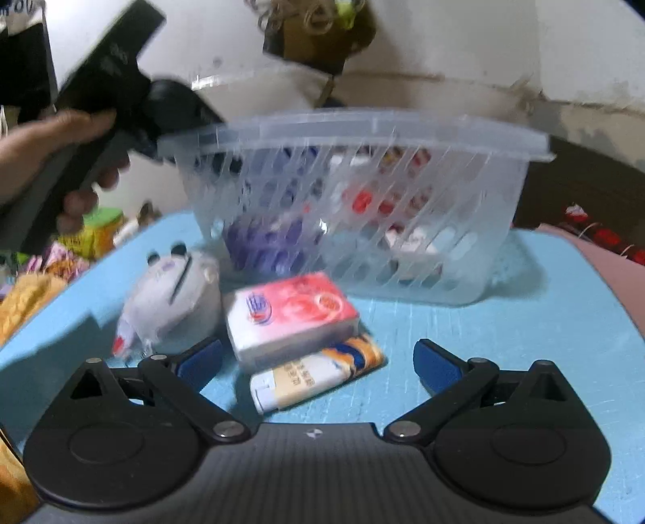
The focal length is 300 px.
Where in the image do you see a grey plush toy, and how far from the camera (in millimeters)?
(173, 298), 143 millimeters

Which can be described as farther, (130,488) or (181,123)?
(181,123)

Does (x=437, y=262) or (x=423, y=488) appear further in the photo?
(x=437, y=262)

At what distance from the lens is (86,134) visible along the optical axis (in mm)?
123

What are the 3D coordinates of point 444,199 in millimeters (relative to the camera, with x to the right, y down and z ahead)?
(70, -40, 155)

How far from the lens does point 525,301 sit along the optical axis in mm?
201

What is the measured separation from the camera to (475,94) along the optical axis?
812 millimetres

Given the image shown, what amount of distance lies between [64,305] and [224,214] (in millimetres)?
213

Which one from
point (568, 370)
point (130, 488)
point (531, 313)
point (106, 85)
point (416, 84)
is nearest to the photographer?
point (130, 488)

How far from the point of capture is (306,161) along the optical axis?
6.43 inches

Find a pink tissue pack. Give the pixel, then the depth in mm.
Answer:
(290, 310), 168 mm

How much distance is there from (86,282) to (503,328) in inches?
15.79

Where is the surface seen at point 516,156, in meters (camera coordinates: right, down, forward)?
(0.101, -0.059, 0.122)

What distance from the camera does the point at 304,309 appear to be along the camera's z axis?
0.557 feet

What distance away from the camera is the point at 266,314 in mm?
165

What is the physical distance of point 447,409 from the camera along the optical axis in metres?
0.063

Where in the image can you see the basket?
[363,129]

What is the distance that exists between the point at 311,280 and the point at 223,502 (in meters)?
0.161

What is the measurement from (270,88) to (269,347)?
0.870 metres

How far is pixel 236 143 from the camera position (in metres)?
0.161
